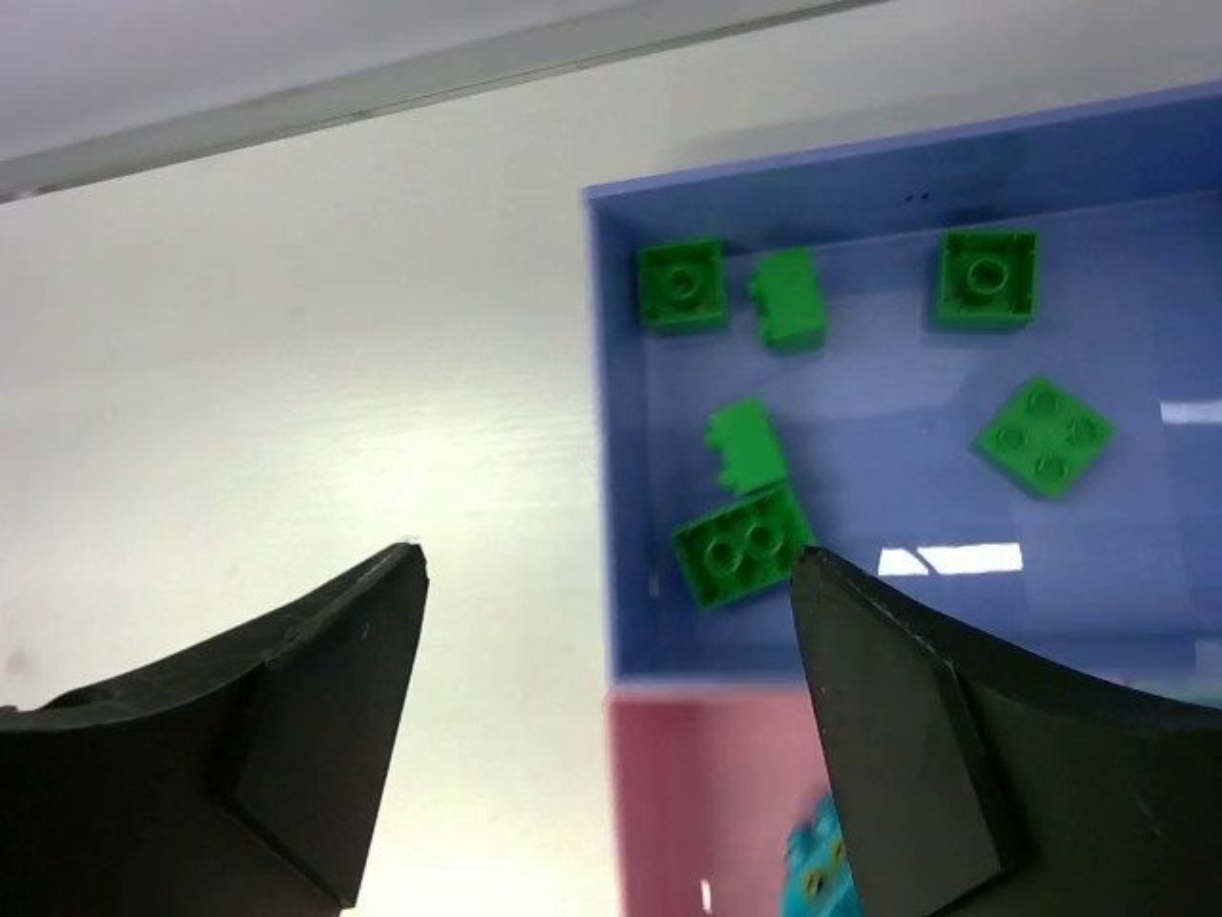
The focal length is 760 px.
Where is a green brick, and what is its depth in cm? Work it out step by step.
Pixel: (1045, 434)
Edges: (1006, 407), (1086, 468)
Apparent span = √((1086 − 1006)² + (468 − 407)²) = 101 px
Actual span ≈ 3.3 cm
Depth = focal length × actual span ÷ apparent span = 760 × 3.3 ÷ 101 = 24.8 cm
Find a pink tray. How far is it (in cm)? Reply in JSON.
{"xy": [718, 772], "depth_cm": 29.6}
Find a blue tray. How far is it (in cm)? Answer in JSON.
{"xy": [1100, 577], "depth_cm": 26.8}
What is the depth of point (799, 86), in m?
0.314
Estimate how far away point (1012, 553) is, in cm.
27.6
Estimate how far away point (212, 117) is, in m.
0.399
